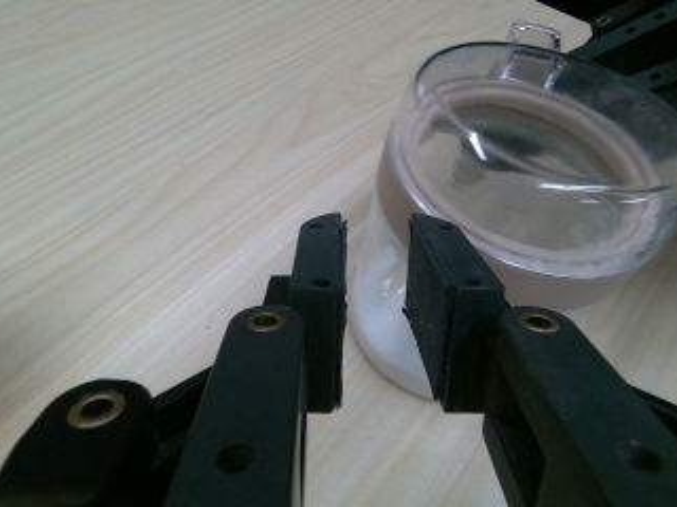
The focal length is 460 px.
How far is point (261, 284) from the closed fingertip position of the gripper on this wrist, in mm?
104

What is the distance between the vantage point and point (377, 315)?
0.173m

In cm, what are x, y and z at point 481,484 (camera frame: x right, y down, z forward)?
(5.1, 8.3, 16.4)

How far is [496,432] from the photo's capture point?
7.6 centimetres

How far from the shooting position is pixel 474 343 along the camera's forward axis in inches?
3.17

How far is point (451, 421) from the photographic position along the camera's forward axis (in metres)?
0.176

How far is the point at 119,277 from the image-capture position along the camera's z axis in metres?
0.199

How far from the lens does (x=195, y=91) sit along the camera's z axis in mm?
281

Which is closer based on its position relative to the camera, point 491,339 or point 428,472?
point 491,339

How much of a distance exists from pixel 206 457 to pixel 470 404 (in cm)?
5.2

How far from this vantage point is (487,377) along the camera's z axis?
3.20 inches

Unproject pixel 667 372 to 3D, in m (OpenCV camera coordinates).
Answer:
(0.145, 0.053, 0.198)

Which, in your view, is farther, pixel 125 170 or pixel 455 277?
pixel 125 170

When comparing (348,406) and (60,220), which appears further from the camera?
(60,220)

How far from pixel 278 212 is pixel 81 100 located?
141 mm

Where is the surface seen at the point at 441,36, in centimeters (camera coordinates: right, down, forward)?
(7.9, -16.7, 35.1)

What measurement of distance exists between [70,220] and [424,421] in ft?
0.592

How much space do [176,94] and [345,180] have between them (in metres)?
0.120

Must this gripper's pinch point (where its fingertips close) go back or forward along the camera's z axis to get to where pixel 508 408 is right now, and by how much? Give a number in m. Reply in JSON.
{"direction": "back", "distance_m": 0.037}

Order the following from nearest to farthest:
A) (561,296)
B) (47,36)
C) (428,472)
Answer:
1. (561,296)
2. (428,472)
3. (47,36)

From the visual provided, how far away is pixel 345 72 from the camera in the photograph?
308 millimetres

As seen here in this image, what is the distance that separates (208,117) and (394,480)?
214 mm

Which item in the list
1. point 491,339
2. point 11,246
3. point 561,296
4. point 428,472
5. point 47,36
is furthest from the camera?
point 47,36

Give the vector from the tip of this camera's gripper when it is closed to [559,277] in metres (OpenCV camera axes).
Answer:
(0.042, 0.004, -0.001)

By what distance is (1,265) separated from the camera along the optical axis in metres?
0.197

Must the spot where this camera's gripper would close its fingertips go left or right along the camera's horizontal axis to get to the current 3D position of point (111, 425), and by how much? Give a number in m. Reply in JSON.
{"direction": "left", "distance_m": 0.040}

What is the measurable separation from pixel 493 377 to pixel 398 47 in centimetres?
30.9
